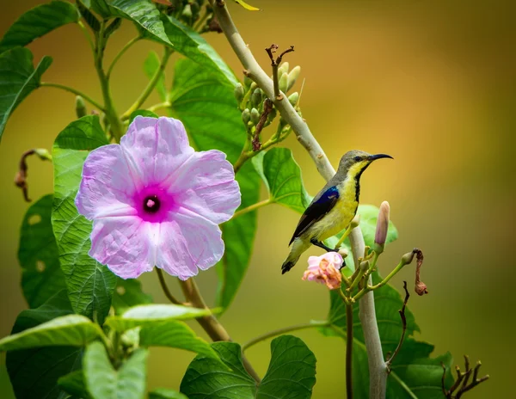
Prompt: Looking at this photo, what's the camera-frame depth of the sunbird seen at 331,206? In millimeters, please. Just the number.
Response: 539

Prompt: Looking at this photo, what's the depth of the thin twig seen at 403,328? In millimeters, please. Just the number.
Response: 566

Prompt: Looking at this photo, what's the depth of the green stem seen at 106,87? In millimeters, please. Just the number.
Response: 664

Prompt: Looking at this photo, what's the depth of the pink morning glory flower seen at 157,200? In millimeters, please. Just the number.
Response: 558

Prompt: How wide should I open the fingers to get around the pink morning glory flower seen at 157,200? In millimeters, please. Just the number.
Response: 91

